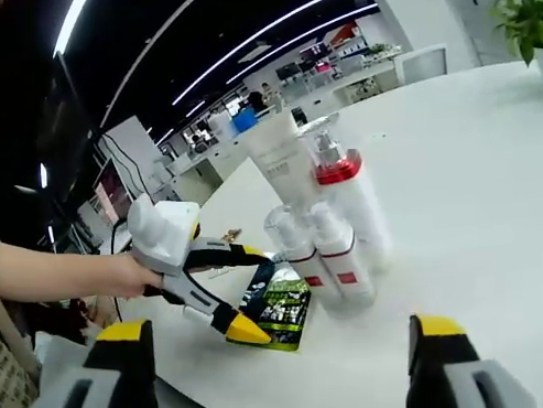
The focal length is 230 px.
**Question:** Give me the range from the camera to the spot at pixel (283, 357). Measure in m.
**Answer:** About 0.199 m.

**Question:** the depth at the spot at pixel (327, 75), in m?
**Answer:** About 3.856 m.

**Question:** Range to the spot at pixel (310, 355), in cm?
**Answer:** About 18.7 cm.

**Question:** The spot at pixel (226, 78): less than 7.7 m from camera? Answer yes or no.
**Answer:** Yes.

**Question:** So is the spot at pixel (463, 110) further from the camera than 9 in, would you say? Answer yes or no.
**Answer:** Yes.

